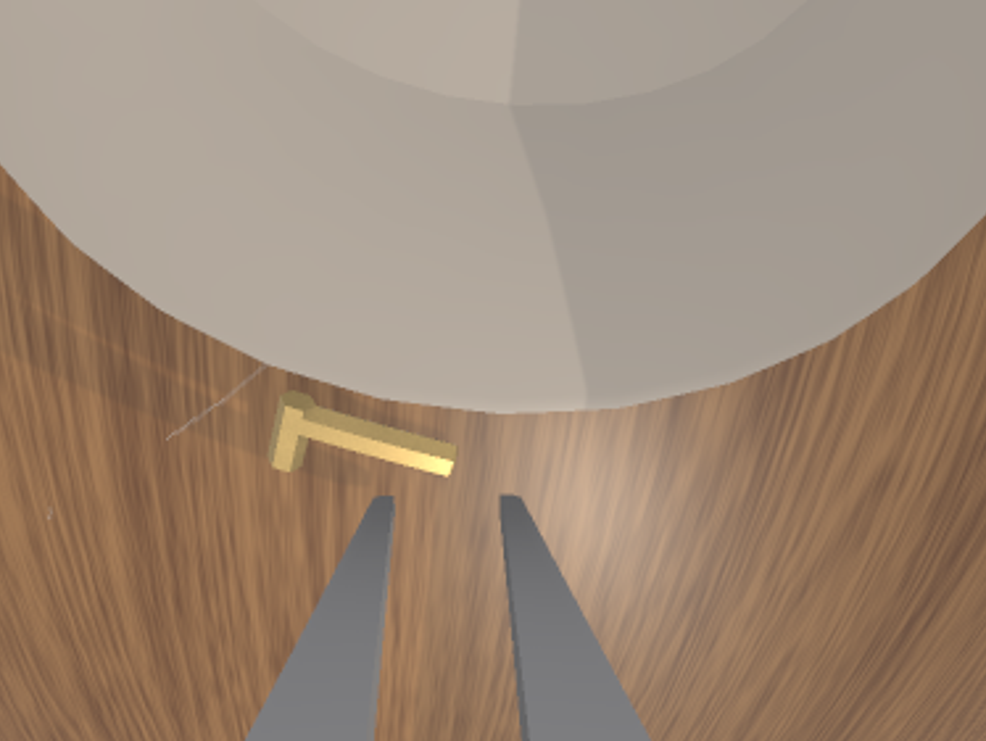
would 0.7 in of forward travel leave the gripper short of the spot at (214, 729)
no
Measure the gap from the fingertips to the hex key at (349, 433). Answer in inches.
about 1.0 in
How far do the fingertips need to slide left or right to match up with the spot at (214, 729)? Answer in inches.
left 2.7 in
